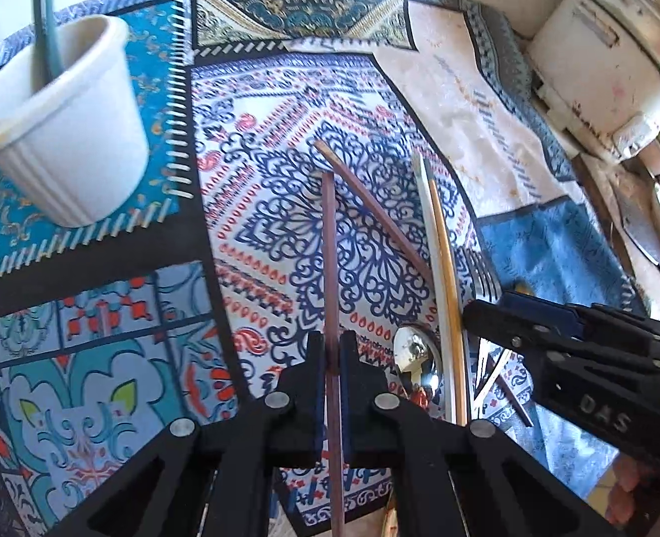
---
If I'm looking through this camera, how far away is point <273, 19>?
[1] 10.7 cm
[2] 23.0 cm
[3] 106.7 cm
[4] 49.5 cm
2
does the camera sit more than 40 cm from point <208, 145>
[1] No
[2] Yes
1
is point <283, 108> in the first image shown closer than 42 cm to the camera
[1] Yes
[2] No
1
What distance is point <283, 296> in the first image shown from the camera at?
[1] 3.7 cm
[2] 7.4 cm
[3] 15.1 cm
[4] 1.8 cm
3
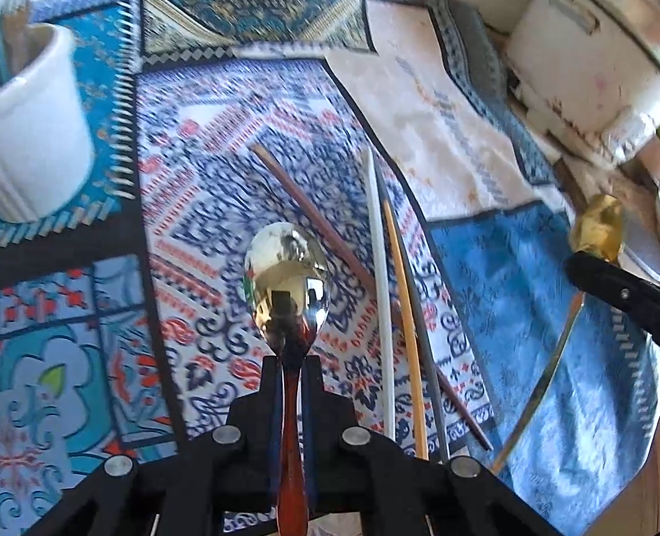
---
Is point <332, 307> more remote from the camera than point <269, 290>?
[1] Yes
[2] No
1
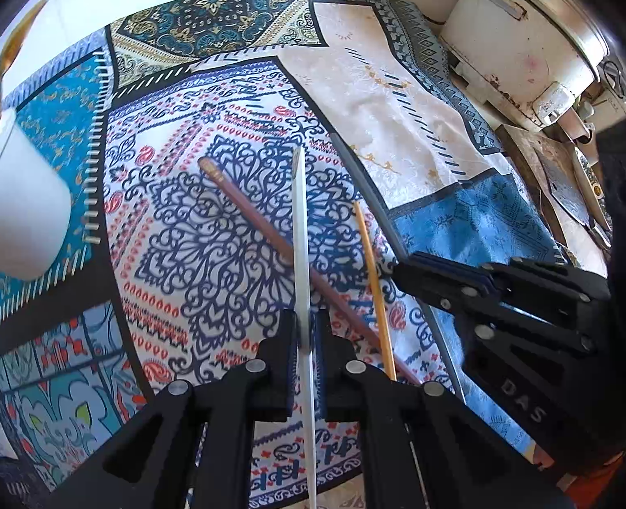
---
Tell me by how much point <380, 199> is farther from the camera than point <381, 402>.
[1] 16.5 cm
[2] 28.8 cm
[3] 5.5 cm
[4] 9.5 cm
4
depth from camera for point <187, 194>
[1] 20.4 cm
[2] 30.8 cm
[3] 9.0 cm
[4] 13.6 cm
4
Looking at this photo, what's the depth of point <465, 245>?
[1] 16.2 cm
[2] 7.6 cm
1
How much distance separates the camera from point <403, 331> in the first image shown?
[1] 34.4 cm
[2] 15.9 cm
2
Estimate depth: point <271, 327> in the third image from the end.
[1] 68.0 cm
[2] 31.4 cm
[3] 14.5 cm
3
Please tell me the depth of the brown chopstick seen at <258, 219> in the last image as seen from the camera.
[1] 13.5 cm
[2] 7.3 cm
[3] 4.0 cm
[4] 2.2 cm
1
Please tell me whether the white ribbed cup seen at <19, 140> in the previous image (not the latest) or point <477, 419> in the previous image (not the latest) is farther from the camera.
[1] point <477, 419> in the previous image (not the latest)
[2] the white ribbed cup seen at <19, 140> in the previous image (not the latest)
1
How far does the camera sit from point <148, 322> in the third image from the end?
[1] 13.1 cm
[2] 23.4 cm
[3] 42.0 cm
1
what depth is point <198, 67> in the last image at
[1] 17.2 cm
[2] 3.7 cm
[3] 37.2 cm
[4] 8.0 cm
1
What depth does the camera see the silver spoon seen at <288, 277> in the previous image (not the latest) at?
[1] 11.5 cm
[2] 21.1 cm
1
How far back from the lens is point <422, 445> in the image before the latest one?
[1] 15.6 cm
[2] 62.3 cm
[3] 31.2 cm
1
